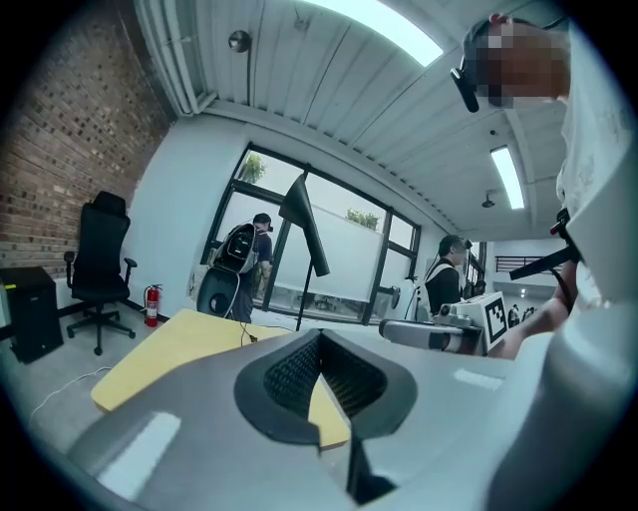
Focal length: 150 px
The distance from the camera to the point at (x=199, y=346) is 0.40 meters.
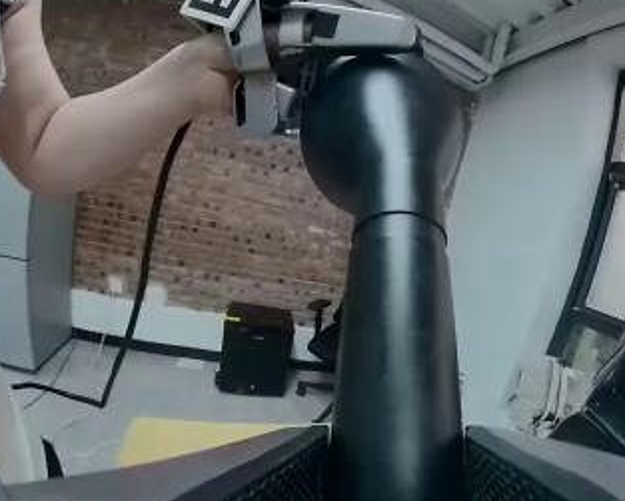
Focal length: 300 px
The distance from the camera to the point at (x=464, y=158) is 2.18 meters.
